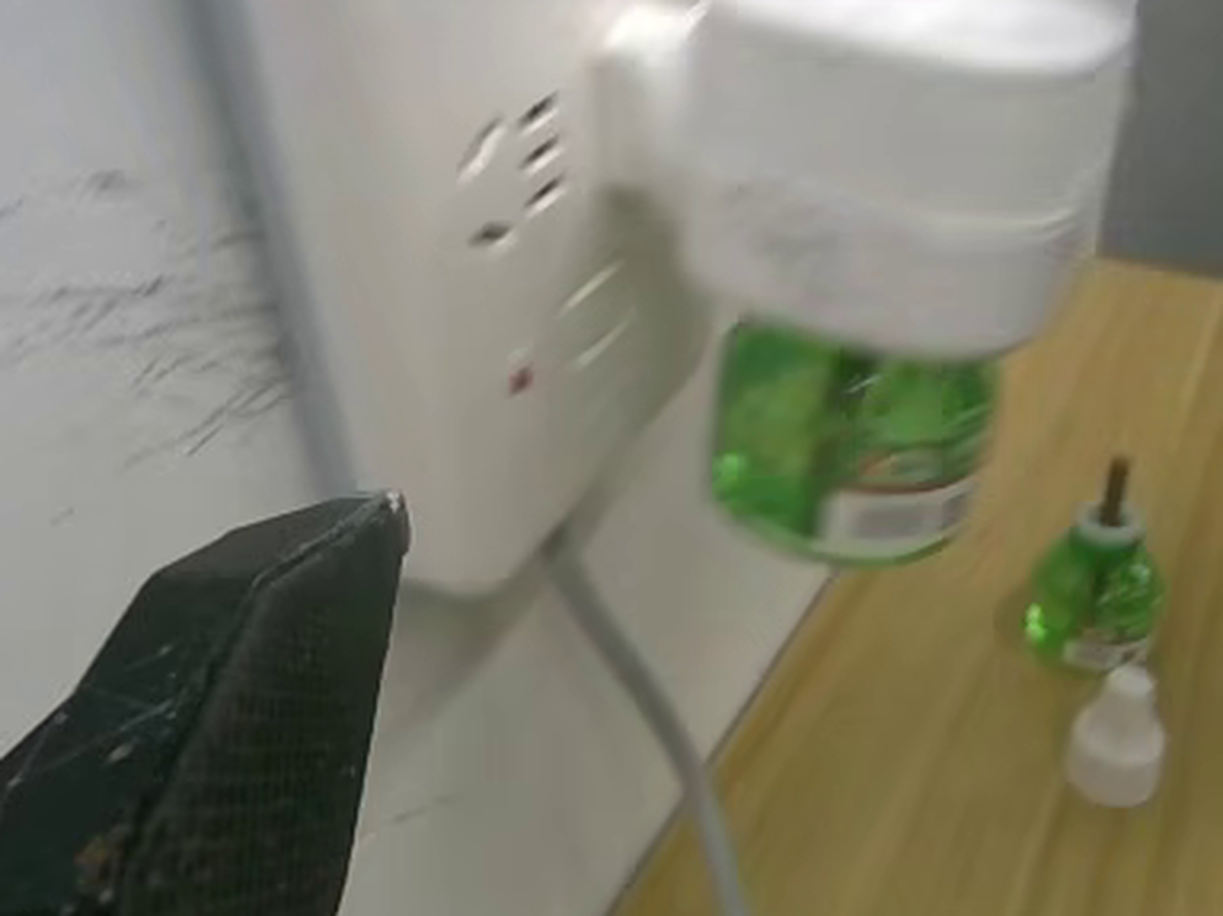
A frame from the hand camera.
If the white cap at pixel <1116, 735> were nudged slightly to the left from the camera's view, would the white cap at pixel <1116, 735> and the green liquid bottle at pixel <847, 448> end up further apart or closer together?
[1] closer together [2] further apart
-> [1]
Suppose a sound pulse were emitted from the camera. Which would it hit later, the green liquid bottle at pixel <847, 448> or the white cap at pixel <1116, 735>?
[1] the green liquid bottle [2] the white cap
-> [2]
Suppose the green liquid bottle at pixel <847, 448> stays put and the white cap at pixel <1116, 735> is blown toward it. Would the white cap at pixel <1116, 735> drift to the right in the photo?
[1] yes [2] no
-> [2]
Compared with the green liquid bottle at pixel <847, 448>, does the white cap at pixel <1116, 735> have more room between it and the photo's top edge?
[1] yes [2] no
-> [1]
